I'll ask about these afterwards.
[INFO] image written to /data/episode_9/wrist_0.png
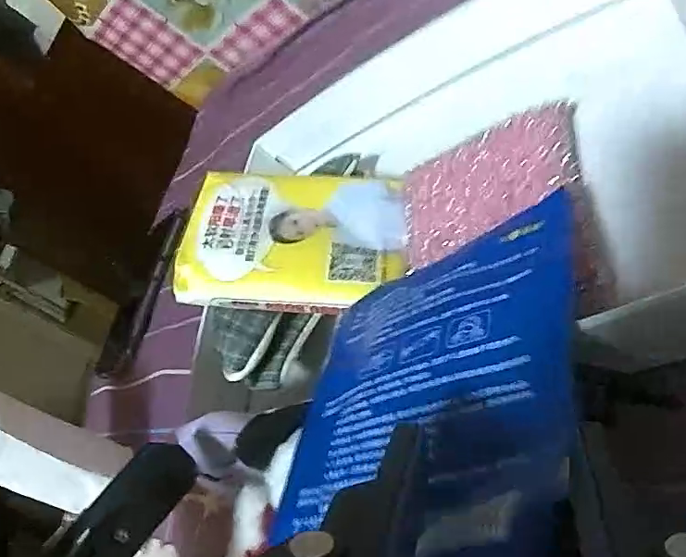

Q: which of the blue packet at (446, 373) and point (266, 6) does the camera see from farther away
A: point (266, 6)
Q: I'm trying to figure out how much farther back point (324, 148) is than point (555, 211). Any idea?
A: 19.9 cm
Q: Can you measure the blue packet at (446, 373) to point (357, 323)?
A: 5.6 cm
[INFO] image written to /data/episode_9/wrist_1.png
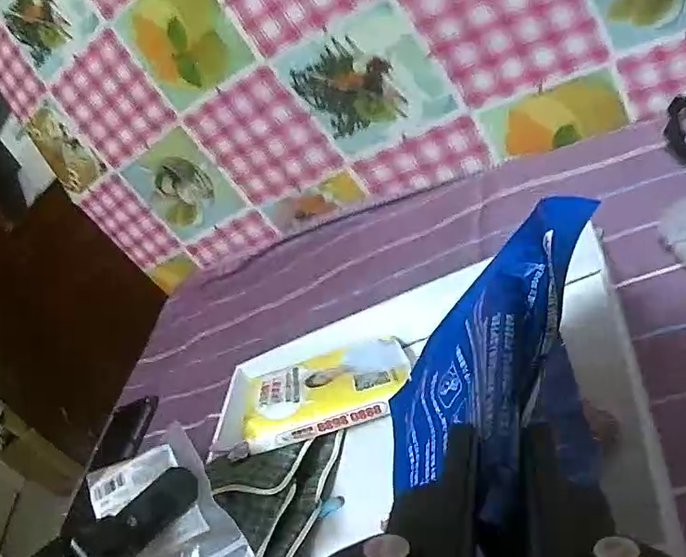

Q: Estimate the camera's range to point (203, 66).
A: 47.2 cm
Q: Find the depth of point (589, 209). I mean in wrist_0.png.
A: 19.3 cm
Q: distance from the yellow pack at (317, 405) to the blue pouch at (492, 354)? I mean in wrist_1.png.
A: 19.9 cm
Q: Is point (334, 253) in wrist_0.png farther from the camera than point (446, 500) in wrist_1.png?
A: yes
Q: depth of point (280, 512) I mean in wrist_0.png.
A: 15.7 cm
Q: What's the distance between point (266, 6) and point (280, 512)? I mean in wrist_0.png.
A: 48.6 cm
